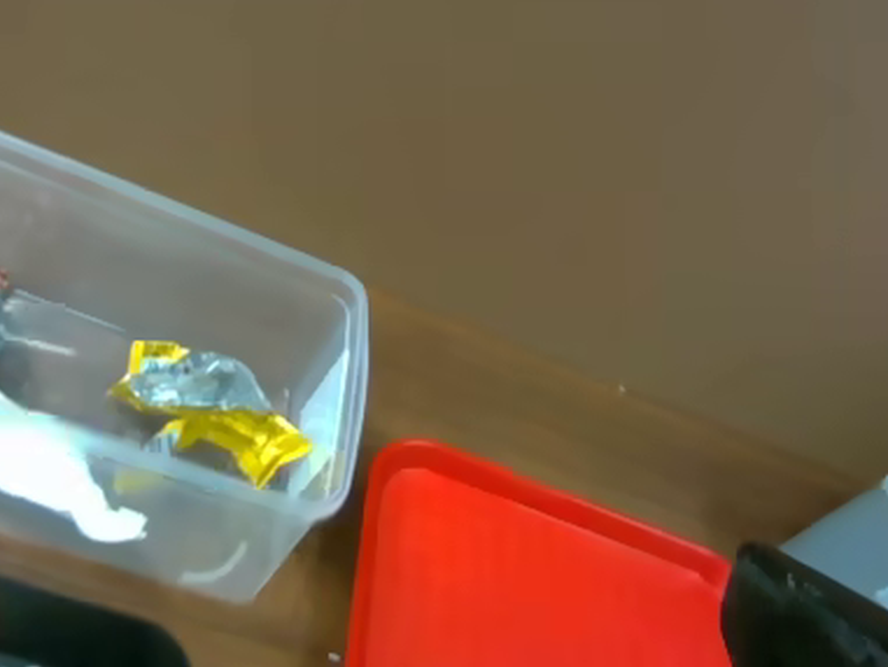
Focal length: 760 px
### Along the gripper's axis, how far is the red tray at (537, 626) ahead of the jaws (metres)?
0.243 metres

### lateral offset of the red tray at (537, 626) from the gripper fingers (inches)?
right by 4.0 inches

